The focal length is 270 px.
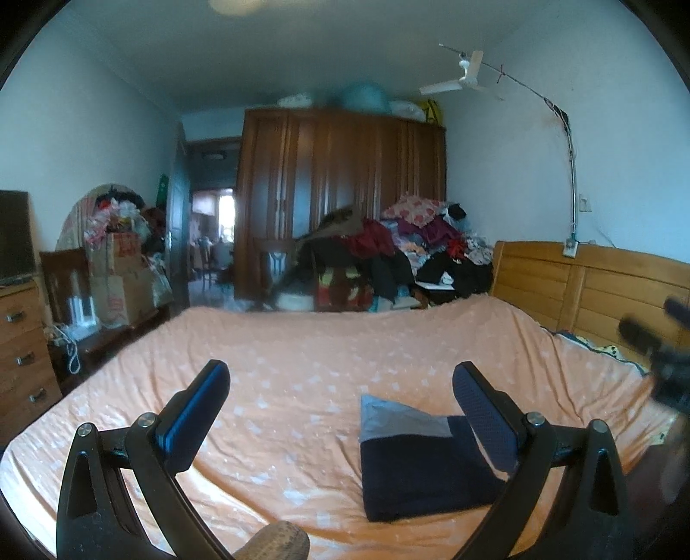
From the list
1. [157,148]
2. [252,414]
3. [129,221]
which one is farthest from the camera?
[157,148]

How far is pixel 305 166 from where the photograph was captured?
2.158 metres

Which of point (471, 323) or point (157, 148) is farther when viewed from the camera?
point (157, 148)

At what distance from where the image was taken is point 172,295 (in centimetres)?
197.3

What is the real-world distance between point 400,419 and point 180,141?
2.776 m

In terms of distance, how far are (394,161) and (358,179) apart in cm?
40.6

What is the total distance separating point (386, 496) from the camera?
0.339 m

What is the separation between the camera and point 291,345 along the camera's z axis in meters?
1.029

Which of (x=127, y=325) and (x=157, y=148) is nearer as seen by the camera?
(x=127, y=325)

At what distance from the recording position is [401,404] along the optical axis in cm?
62.0

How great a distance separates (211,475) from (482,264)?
1801 mm

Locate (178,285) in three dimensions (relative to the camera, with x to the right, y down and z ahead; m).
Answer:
(-1.677, -0.021, 2.364)

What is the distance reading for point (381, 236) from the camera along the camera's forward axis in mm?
1861

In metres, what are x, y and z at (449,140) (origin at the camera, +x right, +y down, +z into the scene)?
(1.076, -1.472, 2.208)

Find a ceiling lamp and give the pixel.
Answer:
(235, 5)

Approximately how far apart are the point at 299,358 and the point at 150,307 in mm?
1485

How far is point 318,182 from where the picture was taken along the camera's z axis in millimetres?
2196

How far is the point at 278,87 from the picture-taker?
1.993m
